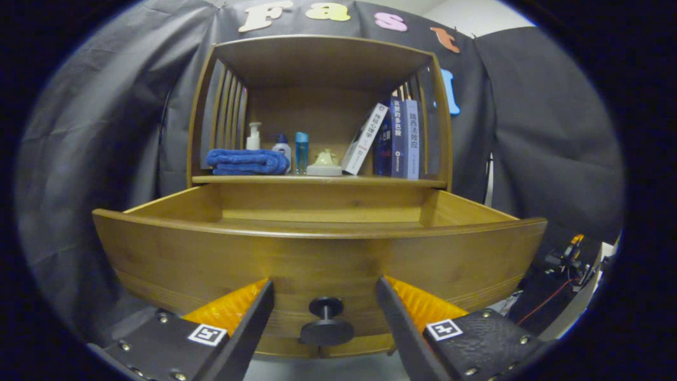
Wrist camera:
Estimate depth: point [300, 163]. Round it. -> about 25 inches
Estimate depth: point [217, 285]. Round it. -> about 5 inches
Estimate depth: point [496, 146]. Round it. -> about 37 inches
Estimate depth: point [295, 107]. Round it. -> about 27 inches
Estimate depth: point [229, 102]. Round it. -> about 20 inches
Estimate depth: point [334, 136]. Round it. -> about 29 inches
